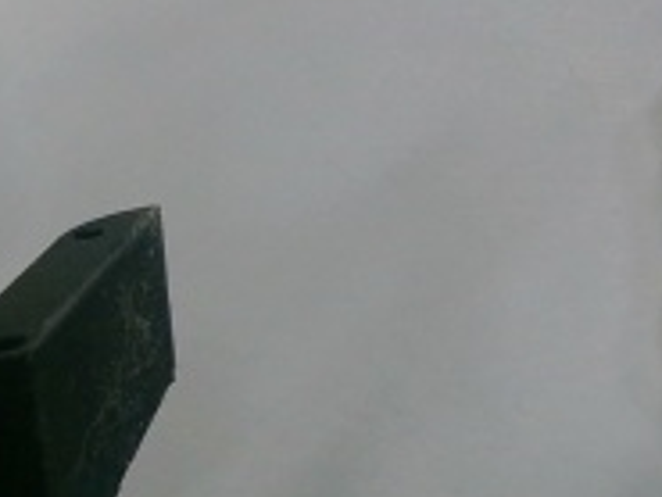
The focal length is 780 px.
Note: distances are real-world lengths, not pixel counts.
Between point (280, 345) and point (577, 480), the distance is 3.1 inches.
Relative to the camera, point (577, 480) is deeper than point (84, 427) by 3.9 inches.
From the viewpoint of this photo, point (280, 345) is 7.7 inches away.
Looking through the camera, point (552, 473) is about 7.2 inches away.
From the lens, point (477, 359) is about 7.6 inches away.
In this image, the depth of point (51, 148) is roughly 8.5 inches.
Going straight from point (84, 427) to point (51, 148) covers 5.9 inches.
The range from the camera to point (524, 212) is 8.1 inches.
